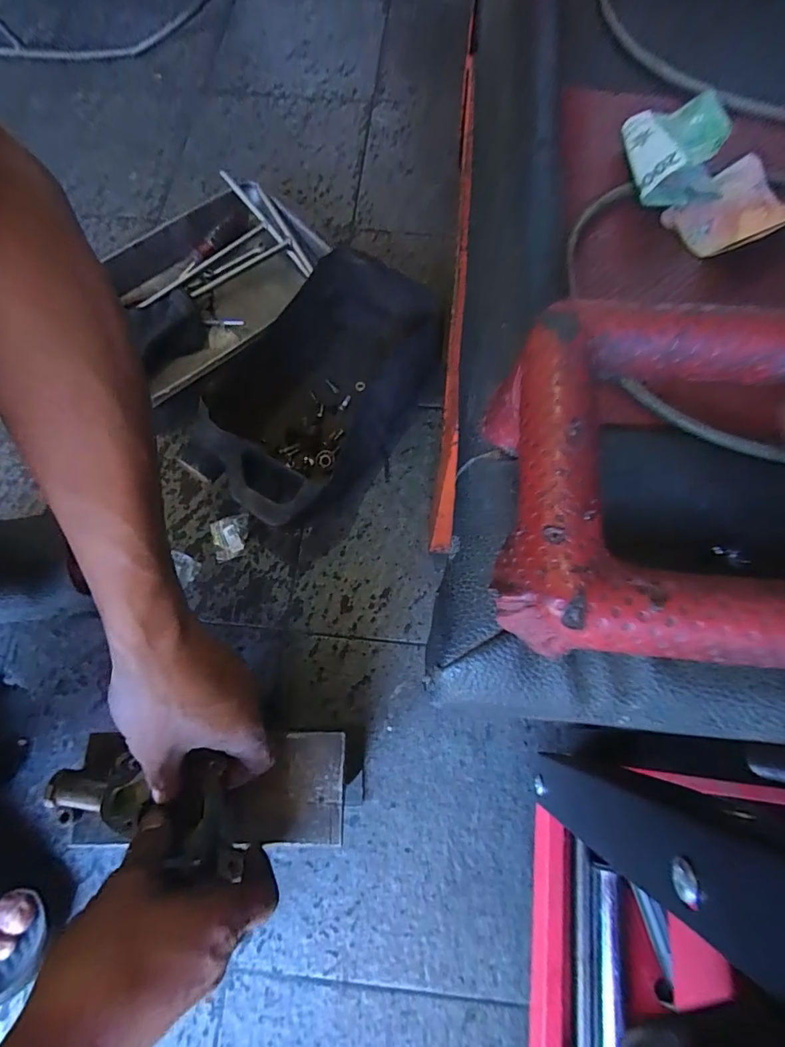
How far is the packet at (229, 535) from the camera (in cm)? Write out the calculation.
Edge pixels: (229, 516), (229, 561)
True span ≈ 5.3 cm
Apparent span = 561 − 516 = 45 px
Focal length ≈ 480 px
Depth = focal length × true span / apparent span = 480 × 5.3 / 45 = 56.5 cm
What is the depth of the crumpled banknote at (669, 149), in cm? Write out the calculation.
Edge pixels: (625, 158), (732, 124)
True span ≈ 6.0 cm
Apparent span = √((732 − 625)² + (158 − 124)²) = 112 px
Depth = focal length × true span / apparent span = 480 × 6.0 / 112 = 25.7 cm
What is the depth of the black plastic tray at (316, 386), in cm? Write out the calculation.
Edge pixels: (421, 285), (232, 496)
True span ≈ 34.2 cm
Apparent span = √((421 − 232)² + (496 − 285)²) = 283 px
Depth = focal length × true span / apparent span = 480 × 34.2 / 283 = 58.0 cm
